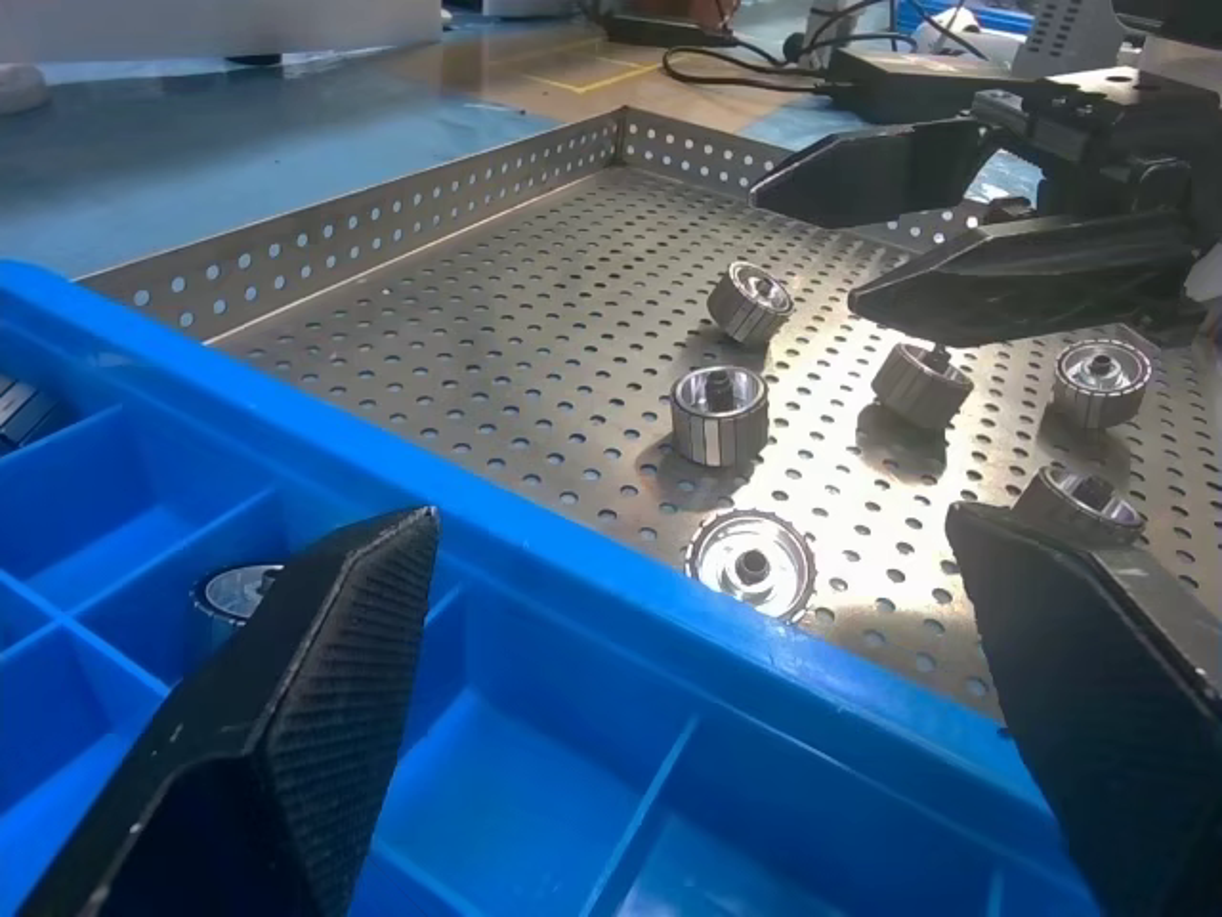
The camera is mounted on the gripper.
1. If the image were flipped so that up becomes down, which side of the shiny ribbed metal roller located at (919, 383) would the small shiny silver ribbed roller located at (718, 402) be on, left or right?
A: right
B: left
B: left
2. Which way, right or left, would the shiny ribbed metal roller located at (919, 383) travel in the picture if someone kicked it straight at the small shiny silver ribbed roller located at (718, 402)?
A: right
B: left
B: left
